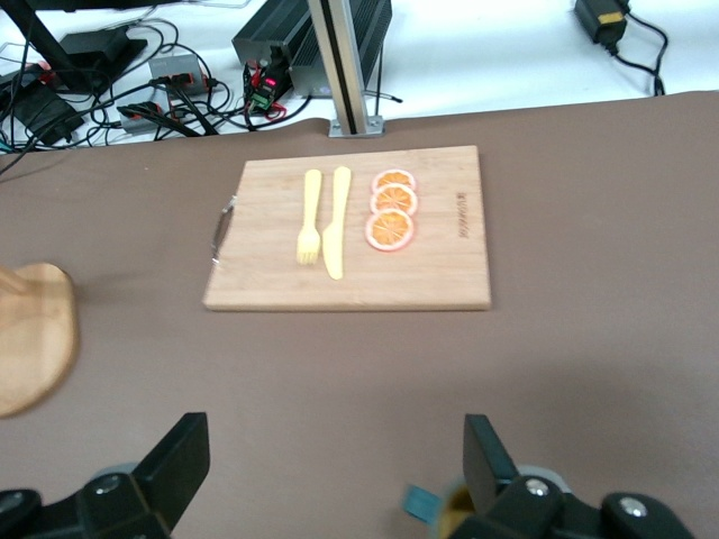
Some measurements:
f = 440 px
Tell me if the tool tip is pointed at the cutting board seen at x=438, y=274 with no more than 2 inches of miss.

No

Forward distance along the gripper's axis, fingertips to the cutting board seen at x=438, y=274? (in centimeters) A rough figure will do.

32 centimeters

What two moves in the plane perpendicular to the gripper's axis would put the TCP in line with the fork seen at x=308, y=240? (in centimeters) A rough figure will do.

6 centimeters to the left; 7 centimeters up

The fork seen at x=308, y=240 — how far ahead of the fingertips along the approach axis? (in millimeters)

374 millimeters

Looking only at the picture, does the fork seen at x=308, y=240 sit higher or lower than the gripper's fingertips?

Higher

